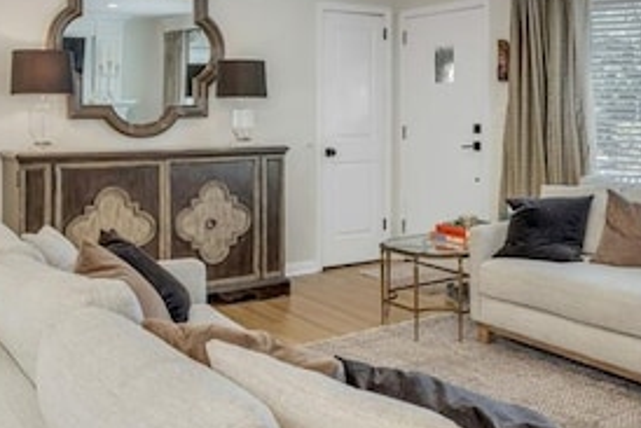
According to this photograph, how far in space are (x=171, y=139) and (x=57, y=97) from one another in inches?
30.6

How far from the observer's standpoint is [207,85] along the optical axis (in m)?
5.38

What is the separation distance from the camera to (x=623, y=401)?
3250 mm

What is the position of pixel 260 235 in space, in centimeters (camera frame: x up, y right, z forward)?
(-13, -38, 523)

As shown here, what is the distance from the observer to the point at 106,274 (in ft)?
7.49

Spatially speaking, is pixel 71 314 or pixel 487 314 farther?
pixel 487 314

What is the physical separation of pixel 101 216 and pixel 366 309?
167 cm

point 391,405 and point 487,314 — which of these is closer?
point 391,405

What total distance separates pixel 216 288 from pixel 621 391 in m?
2.62

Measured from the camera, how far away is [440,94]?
589cm

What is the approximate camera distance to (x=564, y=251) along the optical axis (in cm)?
380

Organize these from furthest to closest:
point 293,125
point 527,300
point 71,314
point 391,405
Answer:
1. point 293,125
2. point 527,300
3. point 71,314
4. point 391,405

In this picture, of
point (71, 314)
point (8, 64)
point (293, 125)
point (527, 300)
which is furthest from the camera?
point (293, 125)

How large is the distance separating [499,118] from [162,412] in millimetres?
4626

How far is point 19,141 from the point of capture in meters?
4.78

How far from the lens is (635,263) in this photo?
142 inches

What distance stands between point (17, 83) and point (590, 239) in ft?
10.7

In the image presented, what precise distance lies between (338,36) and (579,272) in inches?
124

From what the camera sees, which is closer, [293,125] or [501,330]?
[501,330]

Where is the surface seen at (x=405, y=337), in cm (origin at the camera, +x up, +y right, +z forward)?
(-65, 47, 422)

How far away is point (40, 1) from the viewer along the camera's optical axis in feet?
15.6

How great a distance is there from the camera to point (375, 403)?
1.18 metres

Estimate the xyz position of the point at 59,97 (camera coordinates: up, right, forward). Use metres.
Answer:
(0.74, -1.60, 4.88)
